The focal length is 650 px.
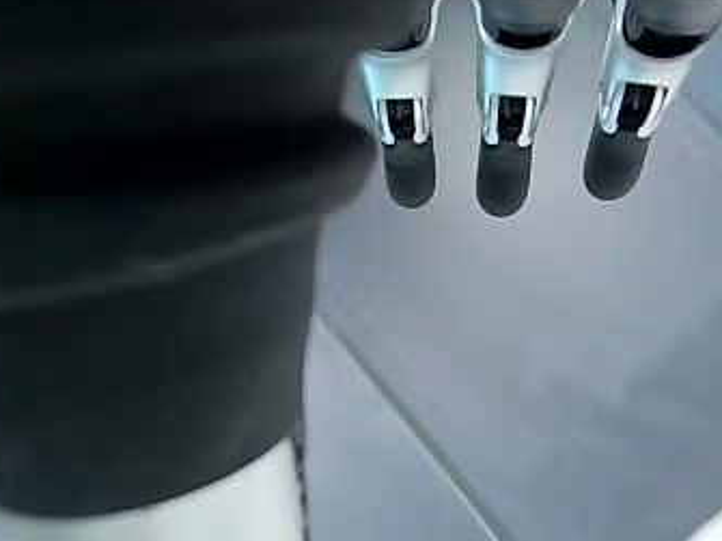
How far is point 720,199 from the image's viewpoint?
0.86m

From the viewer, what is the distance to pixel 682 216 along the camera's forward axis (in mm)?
877

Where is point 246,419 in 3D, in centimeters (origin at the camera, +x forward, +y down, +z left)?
(6.8, 1.5, 1.2)

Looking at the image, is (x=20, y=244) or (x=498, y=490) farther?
(x=498, y=490)

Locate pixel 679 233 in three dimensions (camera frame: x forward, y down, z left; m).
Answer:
(0.873, -0.052, -0.445)

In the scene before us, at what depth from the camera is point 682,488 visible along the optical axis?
2.613ft

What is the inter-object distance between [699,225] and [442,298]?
0.38 meters

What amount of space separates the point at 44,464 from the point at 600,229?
0.94 metres

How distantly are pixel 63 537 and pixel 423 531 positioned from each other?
3.063ft

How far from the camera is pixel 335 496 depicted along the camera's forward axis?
99.2 cm

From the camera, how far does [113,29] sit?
49mm

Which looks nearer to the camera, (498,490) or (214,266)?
(214,266)

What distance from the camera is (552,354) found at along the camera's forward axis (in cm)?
90.7

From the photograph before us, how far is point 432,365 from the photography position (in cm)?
97.9

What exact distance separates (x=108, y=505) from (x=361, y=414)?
0.96m

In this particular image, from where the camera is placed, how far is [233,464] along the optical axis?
6.8 centimetres

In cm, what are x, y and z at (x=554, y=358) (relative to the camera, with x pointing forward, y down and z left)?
(90.4, 12.7, -27.9)

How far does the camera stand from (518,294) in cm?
94.9

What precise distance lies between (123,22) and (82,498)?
44 mm

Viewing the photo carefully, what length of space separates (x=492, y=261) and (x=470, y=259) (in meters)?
0.04
